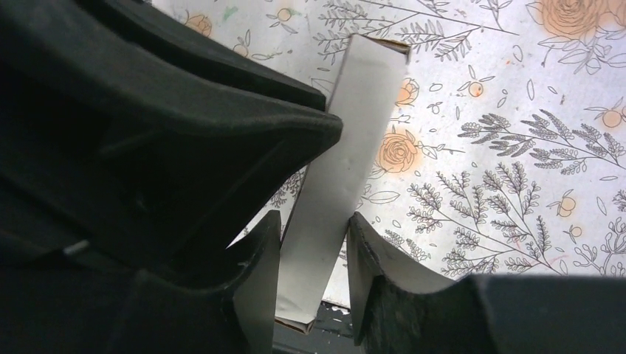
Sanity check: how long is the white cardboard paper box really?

0.128 metres.

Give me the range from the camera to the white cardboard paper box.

0.127 metres.

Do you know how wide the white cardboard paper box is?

0.025 metres.

